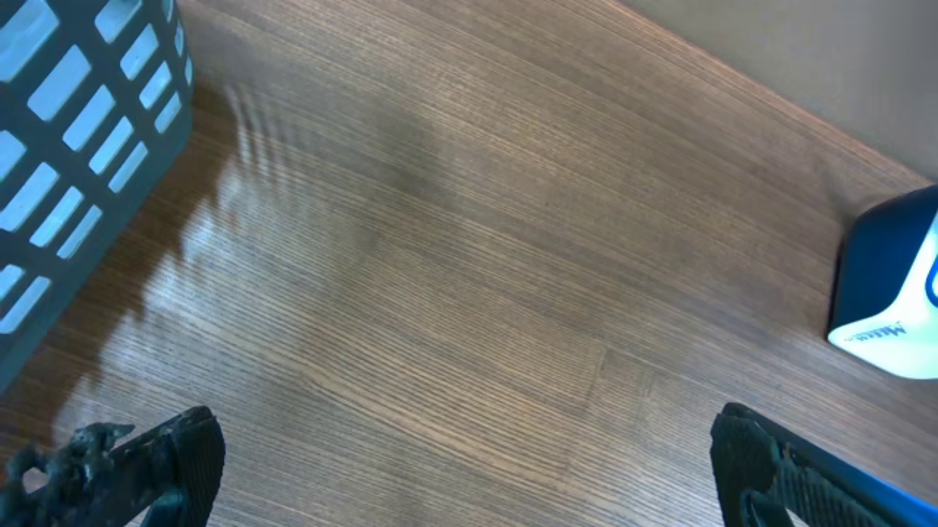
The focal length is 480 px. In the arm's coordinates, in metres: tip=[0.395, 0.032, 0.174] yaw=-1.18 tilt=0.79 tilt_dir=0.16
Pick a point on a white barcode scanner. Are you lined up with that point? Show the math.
White barcode scanner: pixel (884, 306)
Where the gripper would land if lowered vertically: (393, 421)
Error right in the image ≈ 0.313 m
Error up in the image ≈ 0.074 m
Image right, in the arm's axes = (cos(yaw), sin(yaw)) = (cos(-1.18), sin(-1.18)) = (0.381, -0.925)
Image up, in the arm's axes = (-sin(yaw), cos(yaw)) = (0.925, 0.381)
Move = error right × image right + error up × image up = 0.313 × (0.381, -0.925) + 0.074 × (0.925, 0.381) = (0.188, -0.261) m
New position = tip + move = (0.395, 0.032) + (0.188, -0.261) = (0.583, -0.229) m
Distance to move = √(0.188² + (-0.261)²) = 0.322 m
Lined up (within 0.02 m)? 0.322 ≥ 0.02, so no
